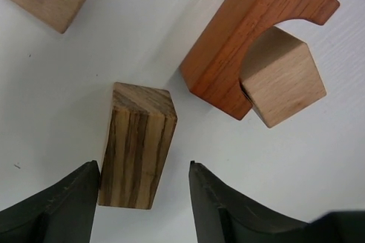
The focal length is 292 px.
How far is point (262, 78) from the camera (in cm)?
12.3
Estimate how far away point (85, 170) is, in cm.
12.9
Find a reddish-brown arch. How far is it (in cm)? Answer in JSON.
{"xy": [241, 50], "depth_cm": 11.5}
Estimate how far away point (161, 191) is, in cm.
19.2
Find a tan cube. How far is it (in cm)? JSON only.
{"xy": [285, 77], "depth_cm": 12.3}
